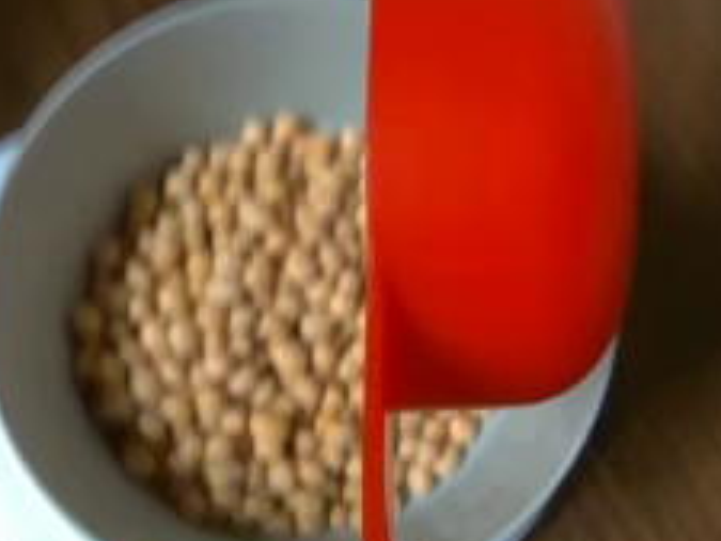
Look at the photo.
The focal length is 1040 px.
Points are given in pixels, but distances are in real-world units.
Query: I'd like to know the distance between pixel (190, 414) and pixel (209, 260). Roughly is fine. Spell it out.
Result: Thirty-four millimetres
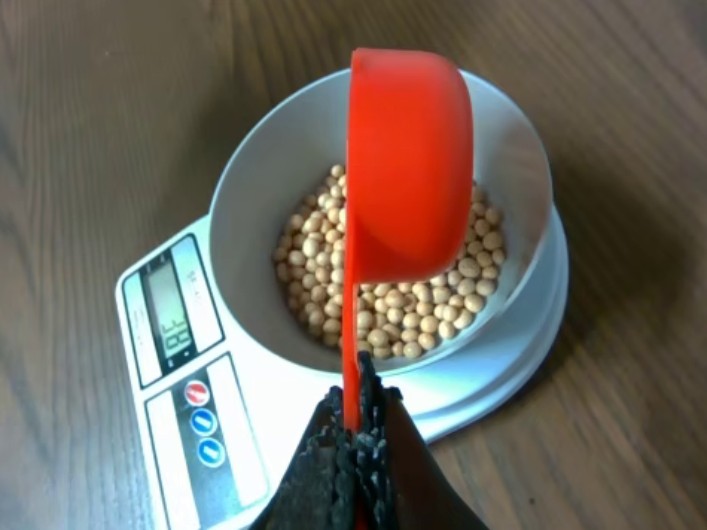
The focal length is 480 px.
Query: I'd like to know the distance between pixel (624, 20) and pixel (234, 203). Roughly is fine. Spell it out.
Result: Two hundred thirty millimetres
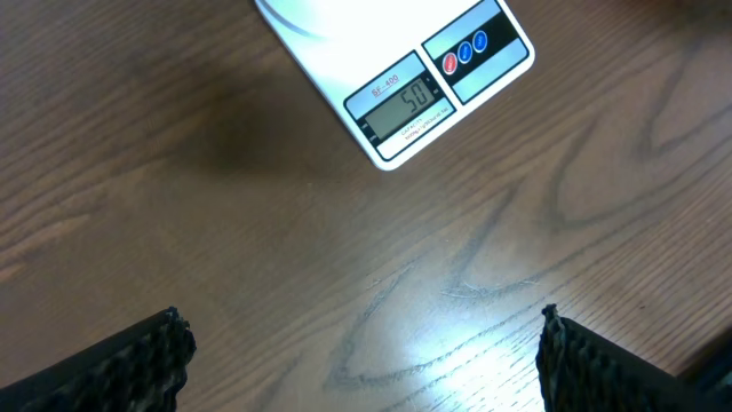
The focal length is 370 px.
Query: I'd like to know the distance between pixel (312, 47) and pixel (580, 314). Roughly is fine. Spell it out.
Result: Two hundred eighty-eight millimetres
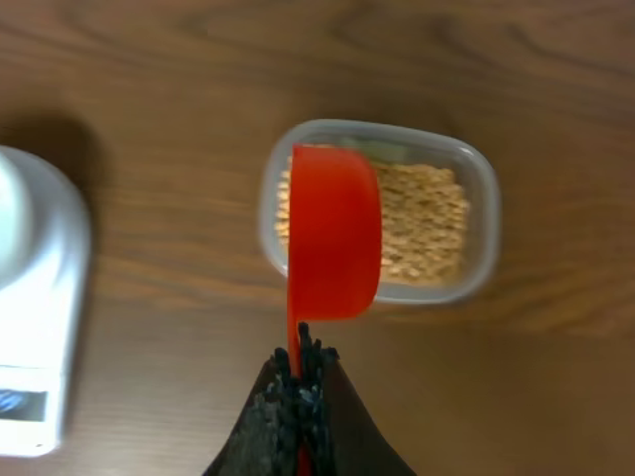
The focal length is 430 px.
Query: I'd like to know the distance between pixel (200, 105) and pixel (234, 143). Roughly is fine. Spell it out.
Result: Forty-six millimetres
